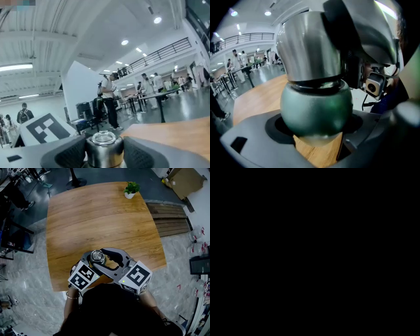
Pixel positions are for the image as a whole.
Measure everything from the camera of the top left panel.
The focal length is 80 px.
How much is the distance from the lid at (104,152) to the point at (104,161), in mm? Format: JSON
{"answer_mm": 13}
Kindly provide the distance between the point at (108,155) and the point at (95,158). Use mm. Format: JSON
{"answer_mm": 15}
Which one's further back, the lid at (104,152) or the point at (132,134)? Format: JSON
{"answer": "point at (132,134)"}
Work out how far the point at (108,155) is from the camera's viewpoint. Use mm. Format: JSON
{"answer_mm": 61}
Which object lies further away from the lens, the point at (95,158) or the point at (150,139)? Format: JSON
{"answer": "point at (150,139)"}
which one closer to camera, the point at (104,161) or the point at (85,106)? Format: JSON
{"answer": "point at (104,161)"}
